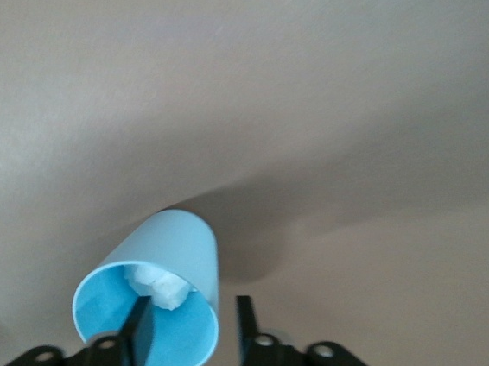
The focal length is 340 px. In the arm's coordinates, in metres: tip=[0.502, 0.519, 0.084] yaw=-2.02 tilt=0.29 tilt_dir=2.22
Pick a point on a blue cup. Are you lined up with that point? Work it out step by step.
Blue cup: pixel (173, 242)
Going straight down, the gripper lands at: (212, 243)
Error right in the picture ~ -0.014 m
Error up in the picture ~ 0.027 m
Picture right, in the arm's axes = (cos(yaw), sin(yaw)) = (cos(-2.02), sin(-2.02)) = (-0.434, -0.901)
Picture up, in the arm's axes = (-sin(yaw), cos(yaw)) = (0.901, -0.434)
Move = error right * picture right + error up * picture up = -0.014 * (-0.434, -0.901) + 0.027 * (0.901, -0.434) = (0.030, 0.001) m
Target = tip + move = (0.502, 0.519) + (0.030, 0.001) = (0.532, 0.520) m
Length of the move = sqrt(0.030**2 + 0.001**2) = 0.030 m
Lined up (within 0.02 m)? 0.030 >= 0.02, so no
